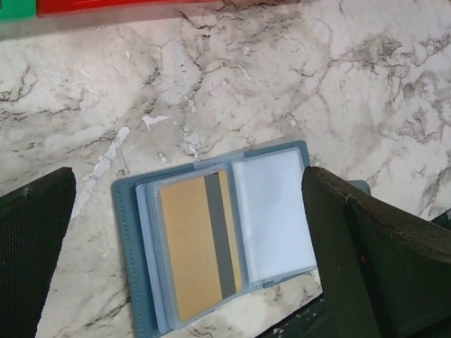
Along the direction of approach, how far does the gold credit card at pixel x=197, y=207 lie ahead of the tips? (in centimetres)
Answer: roughly 4.1 centimetres
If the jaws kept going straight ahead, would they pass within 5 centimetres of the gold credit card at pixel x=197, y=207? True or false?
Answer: false
